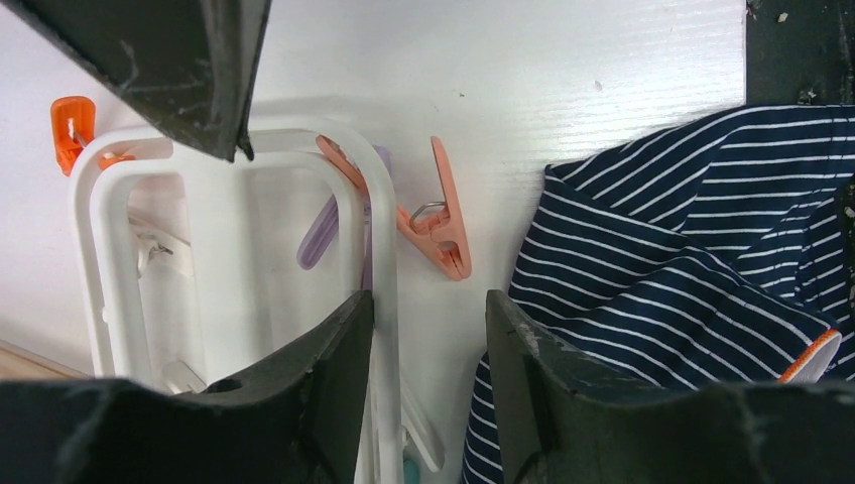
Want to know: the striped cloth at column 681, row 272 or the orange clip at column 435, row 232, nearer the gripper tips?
the orange clip

